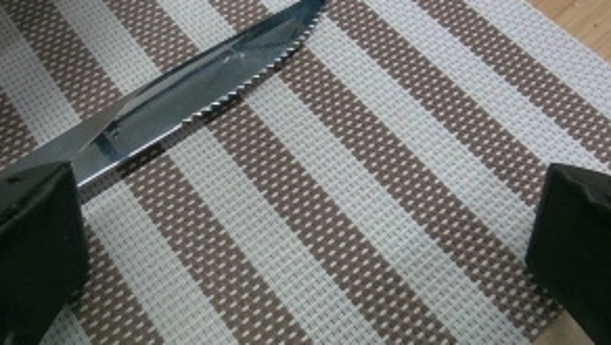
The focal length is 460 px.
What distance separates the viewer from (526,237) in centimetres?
10.0

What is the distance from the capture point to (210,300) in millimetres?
90

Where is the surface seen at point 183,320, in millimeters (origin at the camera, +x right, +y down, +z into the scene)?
(-24, 29, 88)

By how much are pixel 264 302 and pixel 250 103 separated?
4.7 centimetres

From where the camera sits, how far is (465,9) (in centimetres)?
12.7

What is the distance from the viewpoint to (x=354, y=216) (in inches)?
3.92

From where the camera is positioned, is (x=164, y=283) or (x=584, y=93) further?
(x=584, y=93)

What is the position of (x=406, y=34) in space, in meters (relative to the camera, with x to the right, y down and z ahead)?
(0.026, -0.036, 0.122)

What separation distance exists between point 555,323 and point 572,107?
0.176 feet

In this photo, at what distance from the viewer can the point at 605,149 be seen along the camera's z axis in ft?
0.37

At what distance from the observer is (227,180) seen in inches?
3.97

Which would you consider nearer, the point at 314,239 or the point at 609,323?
the point at 609,323

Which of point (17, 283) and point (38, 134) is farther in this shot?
point (38, 134)

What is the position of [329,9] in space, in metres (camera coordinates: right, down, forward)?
(0.006, -0.044, 0.124)

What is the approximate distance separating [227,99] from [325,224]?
0.128ft

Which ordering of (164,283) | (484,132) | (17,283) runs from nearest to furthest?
(17,283) → (164,283) → (484,132)

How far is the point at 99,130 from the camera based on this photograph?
0.338 ft

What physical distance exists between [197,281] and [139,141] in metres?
0.04

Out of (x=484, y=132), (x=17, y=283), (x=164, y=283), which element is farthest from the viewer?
(x=484, y=132)

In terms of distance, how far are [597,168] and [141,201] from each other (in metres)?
0.10

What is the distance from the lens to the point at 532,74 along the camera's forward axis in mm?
120

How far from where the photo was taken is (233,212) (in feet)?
0.32
